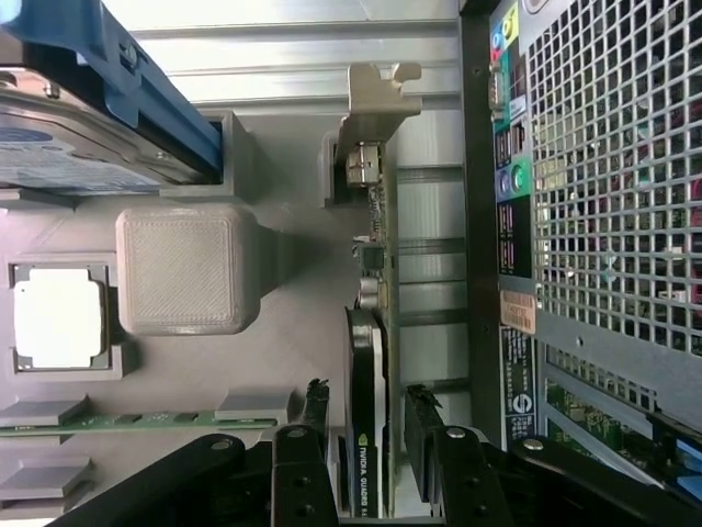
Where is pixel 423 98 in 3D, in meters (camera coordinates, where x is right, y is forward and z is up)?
(0.041, 0.236, 0.093)

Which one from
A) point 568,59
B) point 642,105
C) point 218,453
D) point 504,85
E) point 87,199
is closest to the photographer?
point 218,453

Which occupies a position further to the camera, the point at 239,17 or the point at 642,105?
the point at 239,17

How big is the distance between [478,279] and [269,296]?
4.37 inches

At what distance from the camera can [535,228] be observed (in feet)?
0.60

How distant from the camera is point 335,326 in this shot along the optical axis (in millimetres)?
235

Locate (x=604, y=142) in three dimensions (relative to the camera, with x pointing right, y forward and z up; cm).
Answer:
(8.0, 13.4, 3.9)

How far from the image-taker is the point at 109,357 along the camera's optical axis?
0.713 ft

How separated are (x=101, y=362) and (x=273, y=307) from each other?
0.09m

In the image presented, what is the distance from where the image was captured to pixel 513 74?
194 mm

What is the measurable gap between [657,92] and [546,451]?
0.10 meters

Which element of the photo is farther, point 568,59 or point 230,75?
point 230,75

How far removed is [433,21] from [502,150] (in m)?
0.09

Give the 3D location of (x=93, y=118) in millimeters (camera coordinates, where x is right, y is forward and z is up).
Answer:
(-62, 104, 37)

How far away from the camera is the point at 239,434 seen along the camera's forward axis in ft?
0.70

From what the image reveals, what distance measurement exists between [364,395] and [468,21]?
18.9 centimetres

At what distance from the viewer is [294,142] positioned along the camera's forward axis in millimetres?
231

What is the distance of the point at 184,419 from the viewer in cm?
21.8

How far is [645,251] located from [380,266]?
0.08 meters

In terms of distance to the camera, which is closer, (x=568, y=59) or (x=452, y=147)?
(x=568, y=59)

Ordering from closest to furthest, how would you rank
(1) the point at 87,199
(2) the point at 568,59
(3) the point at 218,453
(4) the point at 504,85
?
(3) the point at 218,453 → (2) the point at 568,59 → (4) the point at 504,85 → (1) the point at 87,199

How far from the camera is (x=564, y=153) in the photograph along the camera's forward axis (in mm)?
157

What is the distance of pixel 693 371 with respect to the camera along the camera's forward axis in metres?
0.10
